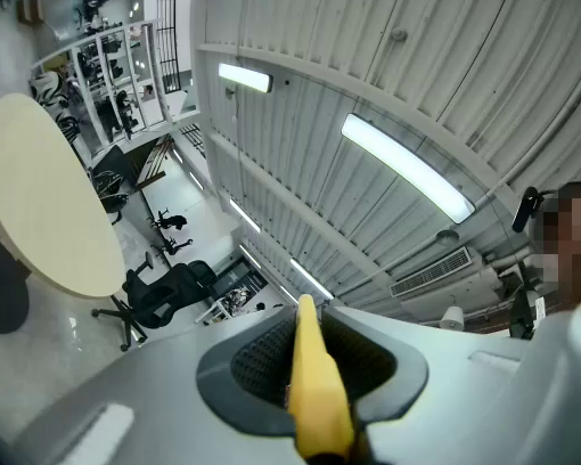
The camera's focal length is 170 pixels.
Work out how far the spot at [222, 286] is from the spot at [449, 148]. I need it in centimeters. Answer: Straight line: 686.3 centimeters.
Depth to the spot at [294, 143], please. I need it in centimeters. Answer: About 221.0 centimeters.
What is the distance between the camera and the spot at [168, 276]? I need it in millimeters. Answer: I'd say 1317 millimeters.
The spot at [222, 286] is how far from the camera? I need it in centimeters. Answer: Approximately 607.0 centimeters.
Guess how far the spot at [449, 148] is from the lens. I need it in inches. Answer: Estimated at 33.8 inches.
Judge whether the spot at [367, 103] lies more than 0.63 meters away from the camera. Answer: yes
